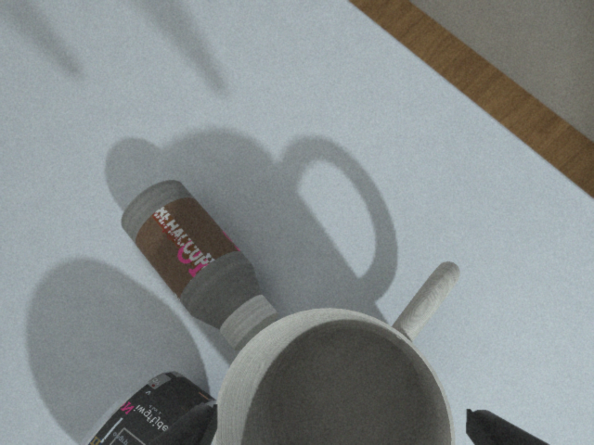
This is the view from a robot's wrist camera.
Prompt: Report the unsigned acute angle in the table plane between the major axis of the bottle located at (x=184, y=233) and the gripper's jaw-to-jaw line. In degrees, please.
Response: About 47 degrees.

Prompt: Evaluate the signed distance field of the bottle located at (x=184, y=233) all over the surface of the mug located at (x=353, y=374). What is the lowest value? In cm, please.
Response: About 1.8 cm.

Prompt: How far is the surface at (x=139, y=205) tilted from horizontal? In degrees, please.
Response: About 4 degrees.

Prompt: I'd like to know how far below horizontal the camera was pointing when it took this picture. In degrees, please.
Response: About 73 degrees.

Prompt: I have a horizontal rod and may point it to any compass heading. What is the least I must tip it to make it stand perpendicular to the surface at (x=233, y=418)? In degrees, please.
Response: About 0 degrees.

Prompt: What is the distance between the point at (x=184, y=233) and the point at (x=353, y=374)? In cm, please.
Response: About 11.9 cm.

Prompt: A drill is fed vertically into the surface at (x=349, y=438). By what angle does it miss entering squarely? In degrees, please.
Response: About 0 degrees.

